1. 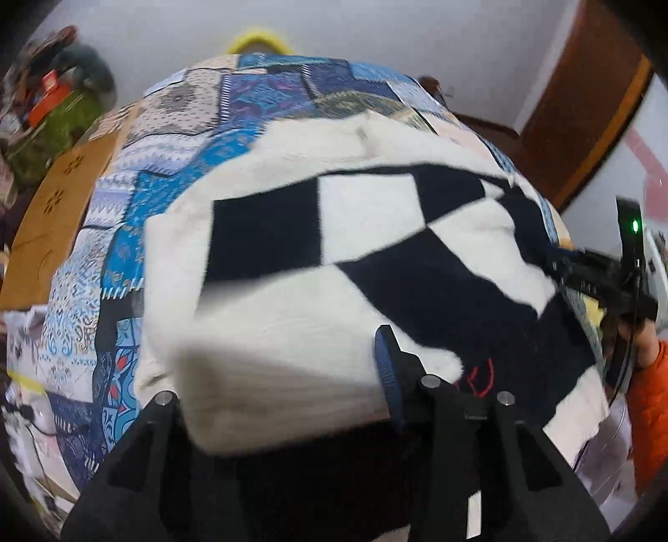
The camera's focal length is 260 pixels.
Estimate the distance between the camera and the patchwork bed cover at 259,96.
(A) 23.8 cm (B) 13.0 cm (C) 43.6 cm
(C)
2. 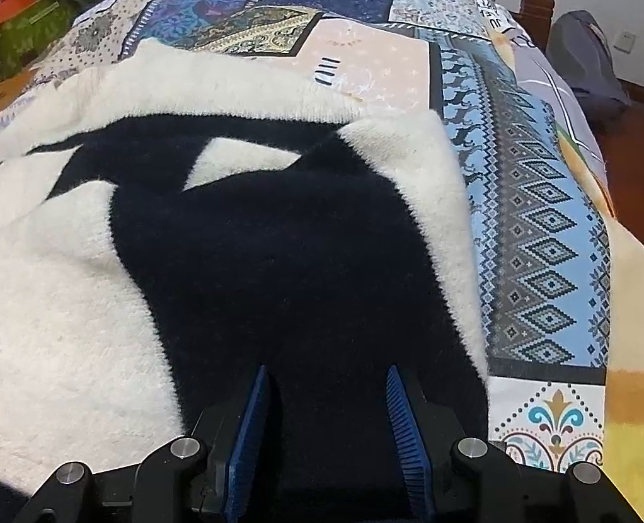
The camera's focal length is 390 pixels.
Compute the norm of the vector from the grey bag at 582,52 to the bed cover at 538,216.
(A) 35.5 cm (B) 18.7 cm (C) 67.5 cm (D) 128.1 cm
(D)
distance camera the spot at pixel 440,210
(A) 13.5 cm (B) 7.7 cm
(A)
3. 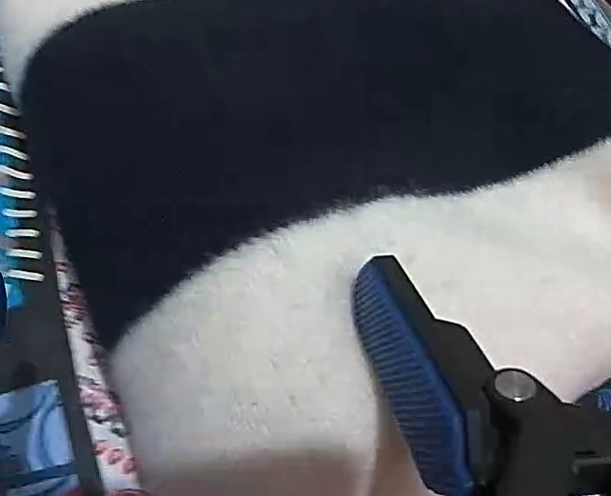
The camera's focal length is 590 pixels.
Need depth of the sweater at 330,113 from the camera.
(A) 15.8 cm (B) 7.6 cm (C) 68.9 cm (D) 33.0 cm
(A)
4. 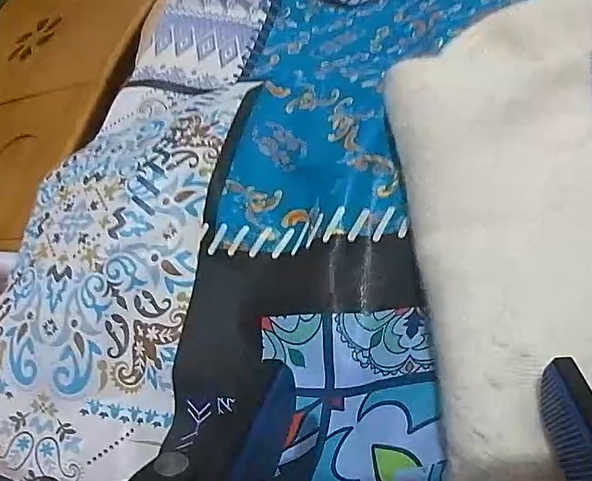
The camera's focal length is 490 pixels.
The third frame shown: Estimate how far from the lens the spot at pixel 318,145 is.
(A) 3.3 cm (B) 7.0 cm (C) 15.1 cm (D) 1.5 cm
(C)
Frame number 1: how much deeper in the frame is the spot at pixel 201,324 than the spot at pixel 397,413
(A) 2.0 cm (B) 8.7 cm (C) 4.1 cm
(B)
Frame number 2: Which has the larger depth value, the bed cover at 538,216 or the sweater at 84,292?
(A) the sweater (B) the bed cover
(B)
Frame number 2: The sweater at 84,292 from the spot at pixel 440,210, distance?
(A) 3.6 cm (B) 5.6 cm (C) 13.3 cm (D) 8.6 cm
(C)
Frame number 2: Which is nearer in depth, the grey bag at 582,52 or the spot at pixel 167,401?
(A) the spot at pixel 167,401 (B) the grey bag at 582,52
(A)
